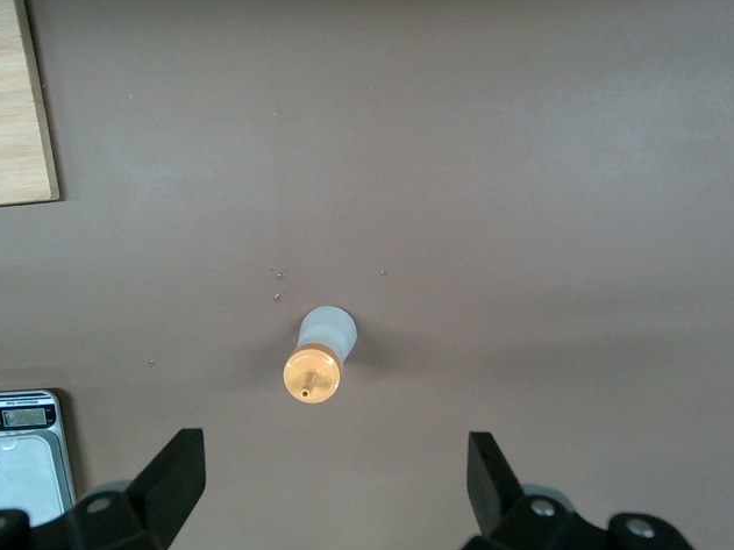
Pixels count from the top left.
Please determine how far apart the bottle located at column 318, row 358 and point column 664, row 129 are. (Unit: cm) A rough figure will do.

About 49 cm.

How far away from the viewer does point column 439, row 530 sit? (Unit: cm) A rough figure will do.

About 61 cm.

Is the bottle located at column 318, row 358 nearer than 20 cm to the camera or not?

No.

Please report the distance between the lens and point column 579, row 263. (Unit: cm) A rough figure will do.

About 56 cm.

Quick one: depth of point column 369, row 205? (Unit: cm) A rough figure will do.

About 55 cm.

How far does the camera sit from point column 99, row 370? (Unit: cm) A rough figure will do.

About 59 cm.

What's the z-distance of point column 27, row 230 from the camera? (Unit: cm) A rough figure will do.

About 57 cm.

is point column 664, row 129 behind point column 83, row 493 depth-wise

No.

